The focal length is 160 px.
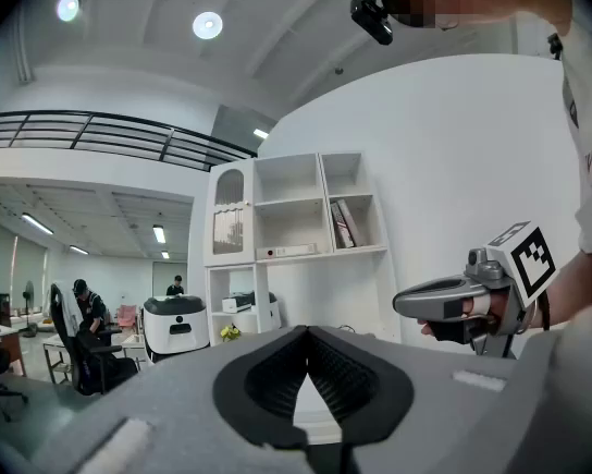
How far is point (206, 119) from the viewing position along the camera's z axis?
2.734 metres

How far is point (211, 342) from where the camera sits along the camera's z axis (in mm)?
721

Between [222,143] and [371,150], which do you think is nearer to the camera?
[371,150]

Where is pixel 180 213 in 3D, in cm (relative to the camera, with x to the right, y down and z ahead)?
(-220.8, -48.1, 277.9)

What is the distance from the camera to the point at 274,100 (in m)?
3.229

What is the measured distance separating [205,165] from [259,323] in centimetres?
272.1

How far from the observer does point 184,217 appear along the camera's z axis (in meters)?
2.962

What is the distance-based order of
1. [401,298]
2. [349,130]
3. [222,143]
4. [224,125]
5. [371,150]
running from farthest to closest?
[224,125] → [222,143] → [349,130] → [371,150] → [401,298]

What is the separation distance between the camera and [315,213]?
1048mm

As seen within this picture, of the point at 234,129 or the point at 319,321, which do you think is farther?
the point at 234,129

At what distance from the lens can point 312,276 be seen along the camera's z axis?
1.480 metres

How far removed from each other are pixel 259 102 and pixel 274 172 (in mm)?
3382

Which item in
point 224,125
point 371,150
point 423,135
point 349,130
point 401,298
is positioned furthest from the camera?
point 224,125

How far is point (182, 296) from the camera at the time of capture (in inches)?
45.02

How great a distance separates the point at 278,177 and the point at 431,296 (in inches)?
45.20

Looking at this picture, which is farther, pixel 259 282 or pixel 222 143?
pixel 222 143

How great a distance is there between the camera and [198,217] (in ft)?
6.801

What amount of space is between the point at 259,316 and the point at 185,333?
79.2cm

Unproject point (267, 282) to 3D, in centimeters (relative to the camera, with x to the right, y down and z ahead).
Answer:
(-17.9, 28.1, 97.8)

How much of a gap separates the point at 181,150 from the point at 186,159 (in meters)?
0.208

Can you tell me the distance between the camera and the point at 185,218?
2989 mm

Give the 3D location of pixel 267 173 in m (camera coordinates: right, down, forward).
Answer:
(-0.199, -0.437, 1.096)

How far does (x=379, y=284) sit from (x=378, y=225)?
37.6 centimetres
